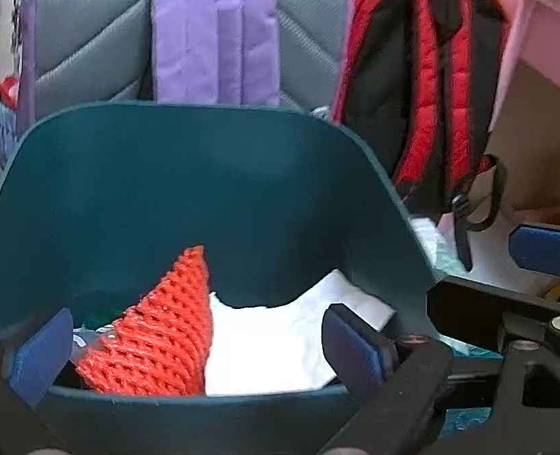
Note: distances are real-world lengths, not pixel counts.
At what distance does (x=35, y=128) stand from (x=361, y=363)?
261 millimetres

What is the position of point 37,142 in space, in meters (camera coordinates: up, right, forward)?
(0.053, -0.152, 0.292)

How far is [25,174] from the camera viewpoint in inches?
10.99

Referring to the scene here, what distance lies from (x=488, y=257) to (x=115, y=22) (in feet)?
2.430

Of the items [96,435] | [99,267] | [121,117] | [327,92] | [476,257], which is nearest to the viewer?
[96,435]

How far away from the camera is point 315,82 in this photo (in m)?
0.483

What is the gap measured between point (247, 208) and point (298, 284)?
78 mm

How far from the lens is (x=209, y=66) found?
398mm

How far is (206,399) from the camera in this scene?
0.175 metres

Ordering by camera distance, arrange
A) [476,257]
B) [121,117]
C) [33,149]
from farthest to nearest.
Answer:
[476,257]
[121,117]
[33,149]

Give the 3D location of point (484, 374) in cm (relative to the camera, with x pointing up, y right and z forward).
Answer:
(-2.9, 4.1, 9.3)

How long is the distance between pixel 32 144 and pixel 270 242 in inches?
8.09

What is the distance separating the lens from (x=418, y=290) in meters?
0.257

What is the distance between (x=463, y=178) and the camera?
28.25 inches

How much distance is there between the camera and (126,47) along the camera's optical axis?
0.381 meters

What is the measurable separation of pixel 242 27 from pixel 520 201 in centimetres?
85.7

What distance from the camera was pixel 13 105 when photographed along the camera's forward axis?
0.461m

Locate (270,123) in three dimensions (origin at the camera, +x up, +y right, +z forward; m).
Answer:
(0.074, -0.006, 0.363)

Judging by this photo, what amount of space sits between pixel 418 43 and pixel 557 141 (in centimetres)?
54.7

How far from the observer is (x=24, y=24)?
1.161ft

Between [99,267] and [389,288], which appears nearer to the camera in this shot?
[389,288]

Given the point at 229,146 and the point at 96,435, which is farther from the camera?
the point at 229,146

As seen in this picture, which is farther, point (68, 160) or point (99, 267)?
point (99, 267)
